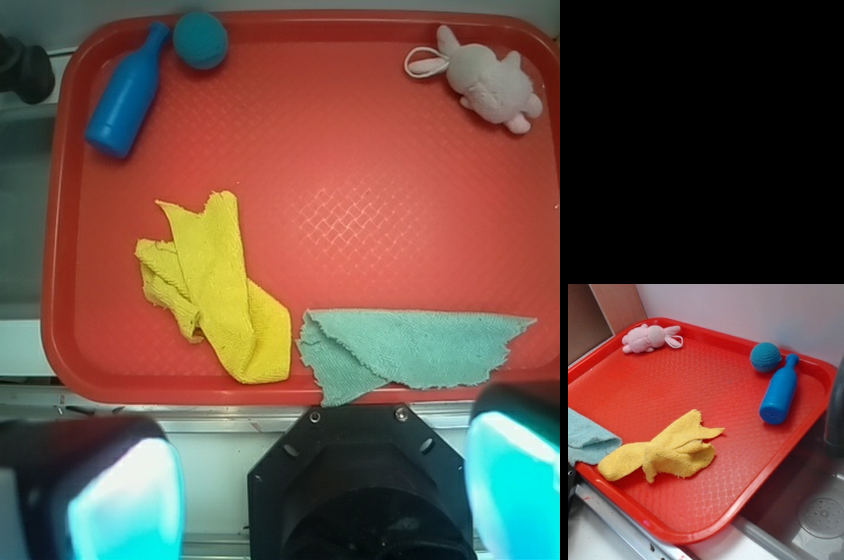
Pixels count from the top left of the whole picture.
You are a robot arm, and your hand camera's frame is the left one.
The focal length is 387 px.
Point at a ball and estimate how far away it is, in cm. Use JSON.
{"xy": [201, 41], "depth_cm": 29.6}
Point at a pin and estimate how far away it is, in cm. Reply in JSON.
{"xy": [126, 93], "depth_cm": 29.4}
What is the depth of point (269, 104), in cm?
31.7
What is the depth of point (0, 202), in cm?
31.7
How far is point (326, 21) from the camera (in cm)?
31.2
